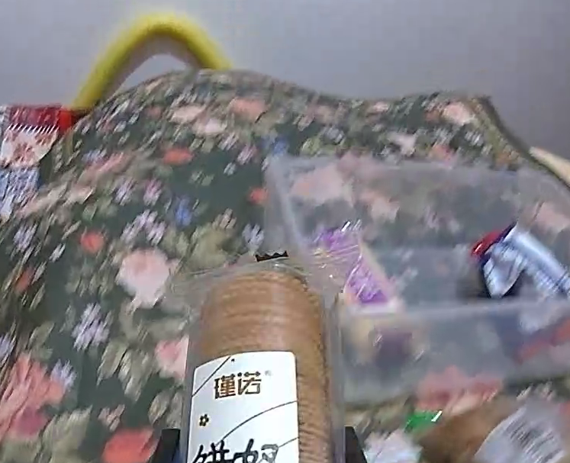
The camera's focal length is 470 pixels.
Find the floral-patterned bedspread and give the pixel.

(46, 302)

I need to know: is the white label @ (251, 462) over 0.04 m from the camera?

Yes

